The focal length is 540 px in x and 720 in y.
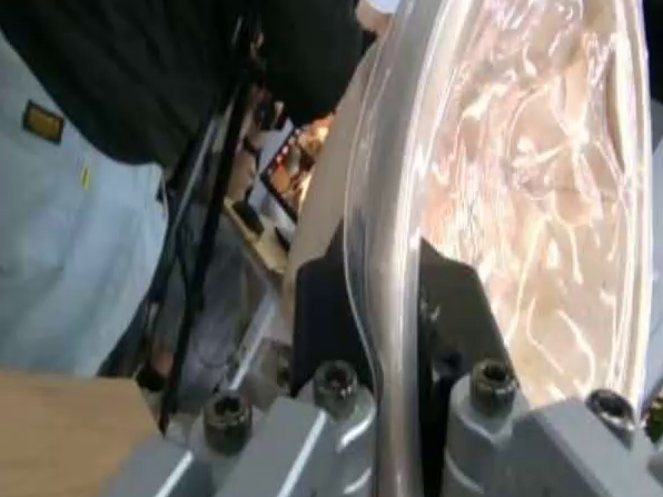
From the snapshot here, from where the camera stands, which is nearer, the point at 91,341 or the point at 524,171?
the point at 524,171

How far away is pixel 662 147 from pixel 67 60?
5.368 m

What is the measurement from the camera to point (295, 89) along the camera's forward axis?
0.810 m

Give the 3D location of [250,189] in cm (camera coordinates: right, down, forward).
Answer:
(-24.3, -13.2, 164.9)

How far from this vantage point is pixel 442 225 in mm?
169

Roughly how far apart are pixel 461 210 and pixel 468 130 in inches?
0.75

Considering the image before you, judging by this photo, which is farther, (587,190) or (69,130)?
(69,130)

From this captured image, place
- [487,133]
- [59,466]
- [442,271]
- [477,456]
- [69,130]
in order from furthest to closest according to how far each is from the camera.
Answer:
[69,130], [59,466], [487,133], [442,271], [477,456]

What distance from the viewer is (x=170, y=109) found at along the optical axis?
0.831 m

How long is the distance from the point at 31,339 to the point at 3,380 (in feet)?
0.832

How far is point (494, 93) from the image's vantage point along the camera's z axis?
0.563 feet

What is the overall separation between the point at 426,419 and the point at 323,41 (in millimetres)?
707

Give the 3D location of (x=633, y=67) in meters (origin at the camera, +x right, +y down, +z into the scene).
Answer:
(0.105, -0.047, 0.188)

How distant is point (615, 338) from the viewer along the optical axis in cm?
19.3

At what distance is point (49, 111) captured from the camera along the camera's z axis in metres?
0.754

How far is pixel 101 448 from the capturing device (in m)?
0.599

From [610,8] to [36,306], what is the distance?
83.2cm

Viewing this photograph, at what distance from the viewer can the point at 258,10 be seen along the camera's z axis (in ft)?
2.624

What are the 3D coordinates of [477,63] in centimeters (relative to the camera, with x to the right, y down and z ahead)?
(4.4, -4.1, 16.3)

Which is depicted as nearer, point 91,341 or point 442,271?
point 442,271

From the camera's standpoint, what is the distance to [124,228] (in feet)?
2.753

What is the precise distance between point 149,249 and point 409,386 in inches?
32.95

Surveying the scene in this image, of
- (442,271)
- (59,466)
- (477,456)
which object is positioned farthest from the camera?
(59,466)
